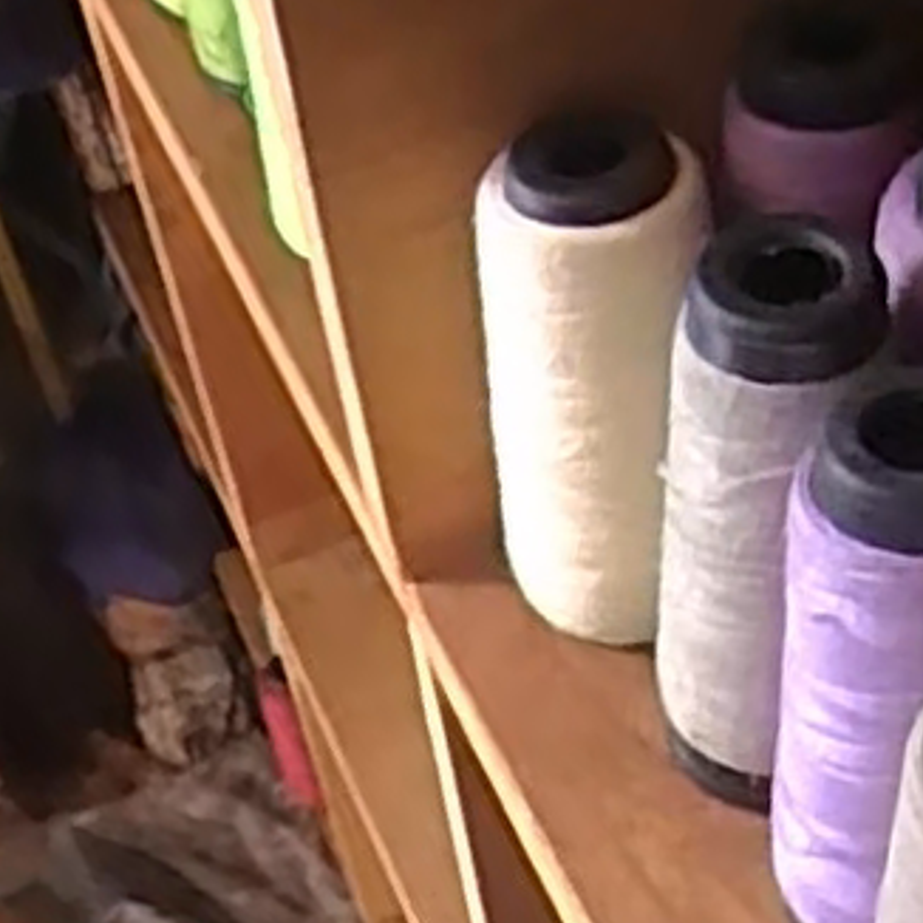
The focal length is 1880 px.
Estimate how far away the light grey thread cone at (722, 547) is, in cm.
33.4
